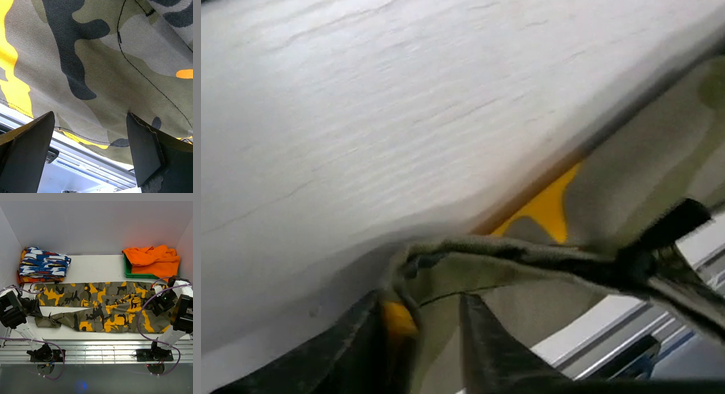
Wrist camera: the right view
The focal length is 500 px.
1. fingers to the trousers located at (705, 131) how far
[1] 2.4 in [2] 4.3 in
[2]
